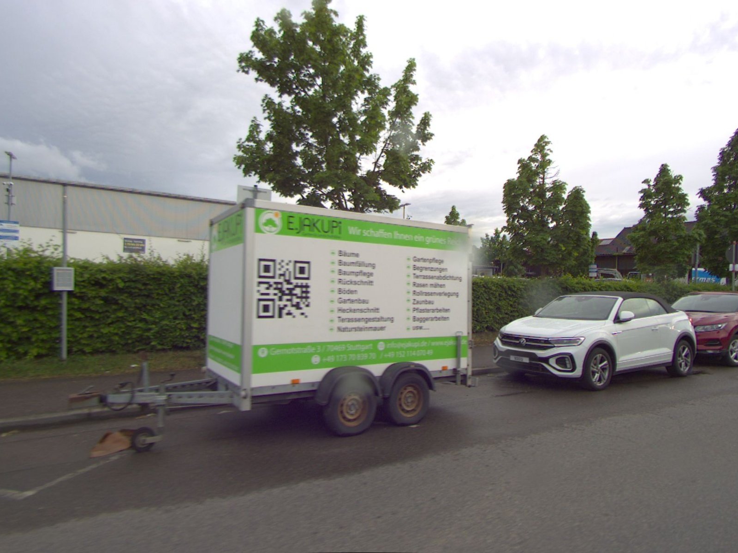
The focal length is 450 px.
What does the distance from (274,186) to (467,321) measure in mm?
6831

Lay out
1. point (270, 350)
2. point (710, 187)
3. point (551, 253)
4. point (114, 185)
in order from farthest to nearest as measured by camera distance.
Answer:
point (114, 185) → point (710, 187) → point (551, 253) → point (270, 350)

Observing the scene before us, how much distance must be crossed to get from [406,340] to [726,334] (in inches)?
326

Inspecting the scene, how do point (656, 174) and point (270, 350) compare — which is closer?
point (270, 350)

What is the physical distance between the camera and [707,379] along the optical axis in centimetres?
788

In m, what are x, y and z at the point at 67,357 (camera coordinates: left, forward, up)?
(5.02, 7.49, -1.30)

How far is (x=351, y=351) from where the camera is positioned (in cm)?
495

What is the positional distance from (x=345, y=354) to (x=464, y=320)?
72.0 inches

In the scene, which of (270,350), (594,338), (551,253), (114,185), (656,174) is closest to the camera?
(270,350)

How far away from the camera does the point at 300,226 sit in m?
4.67

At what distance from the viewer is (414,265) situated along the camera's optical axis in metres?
5.48

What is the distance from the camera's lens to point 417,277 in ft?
18.0

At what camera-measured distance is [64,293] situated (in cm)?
755

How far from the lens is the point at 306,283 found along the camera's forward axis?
4699 mm

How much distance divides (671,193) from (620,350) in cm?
1301

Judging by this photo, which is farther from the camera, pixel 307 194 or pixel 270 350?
pixel 307 194

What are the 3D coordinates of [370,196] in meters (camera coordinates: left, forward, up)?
(-0.03, 9.64, 1.63)

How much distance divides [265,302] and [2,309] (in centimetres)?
539

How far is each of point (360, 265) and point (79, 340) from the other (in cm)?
552

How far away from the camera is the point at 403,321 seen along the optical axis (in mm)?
5353

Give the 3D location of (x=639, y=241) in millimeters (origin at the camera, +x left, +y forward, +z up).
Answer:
(-10902, 18417, 1342)

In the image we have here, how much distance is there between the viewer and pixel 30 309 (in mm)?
7436

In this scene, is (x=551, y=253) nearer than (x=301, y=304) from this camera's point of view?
No
